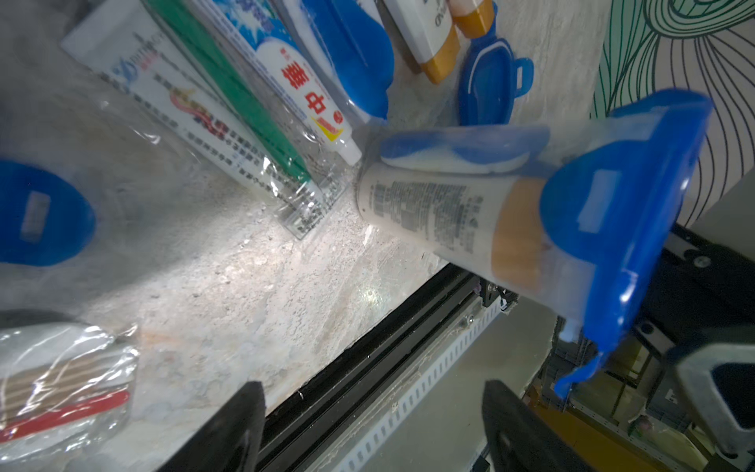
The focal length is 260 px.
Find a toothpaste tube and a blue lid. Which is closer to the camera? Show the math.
Toothpaste tube: at (245, 20), depth ≈ 11.4 cm
Blue lid: at (638, 172), depth ≈ 7.7 cm
Depths: 7.7 < 11.4
Closer: blue lid
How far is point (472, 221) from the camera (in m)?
0.115
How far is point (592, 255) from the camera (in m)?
0.084
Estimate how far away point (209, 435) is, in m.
0.069
